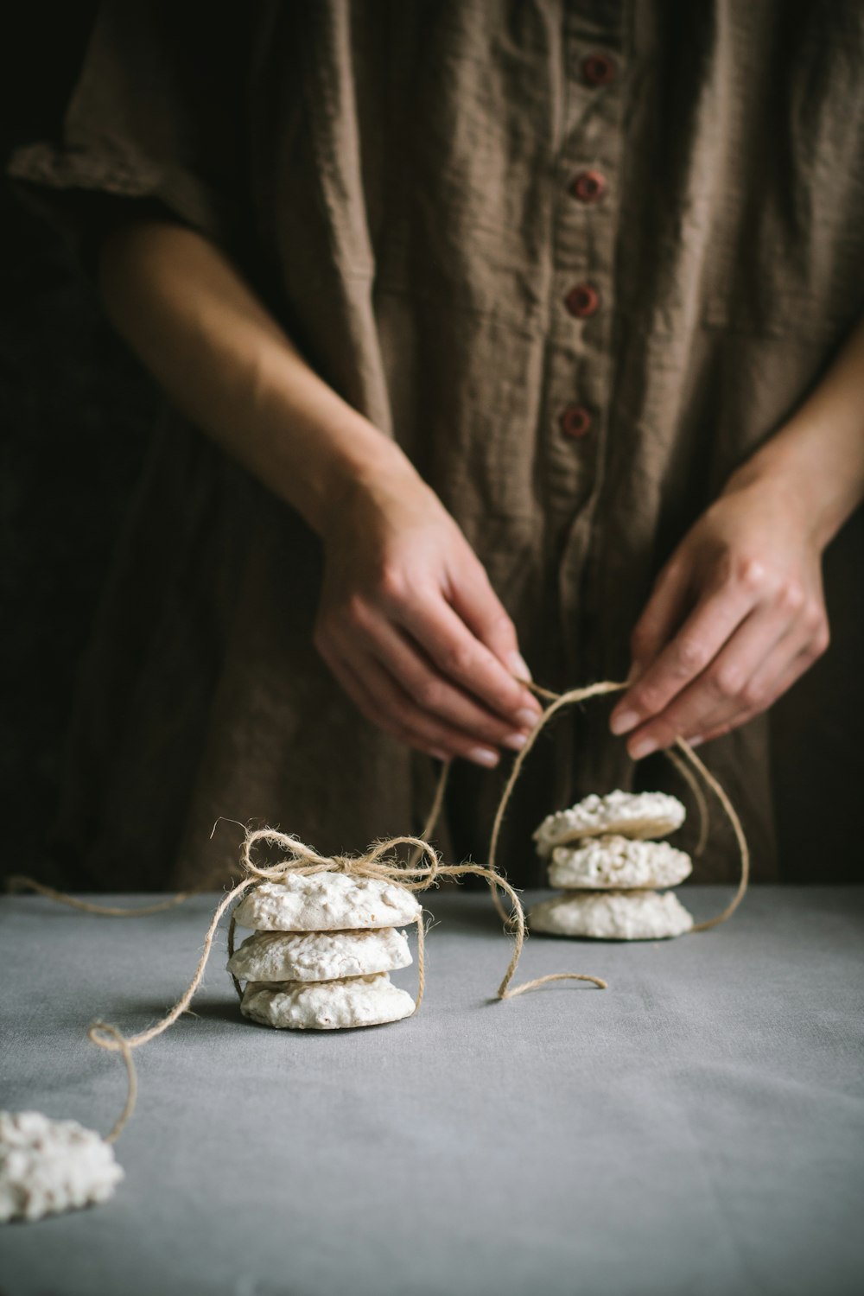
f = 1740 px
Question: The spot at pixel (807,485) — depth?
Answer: About 92.2 cm

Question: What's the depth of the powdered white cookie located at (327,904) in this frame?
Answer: About 69.5 cm

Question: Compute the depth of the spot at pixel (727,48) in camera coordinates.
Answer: About 95.4 cm

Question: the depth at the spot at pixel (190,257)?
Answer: About 99.1 cm

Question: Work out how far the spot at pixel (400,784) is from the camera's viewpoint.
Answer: About 99.6 cm

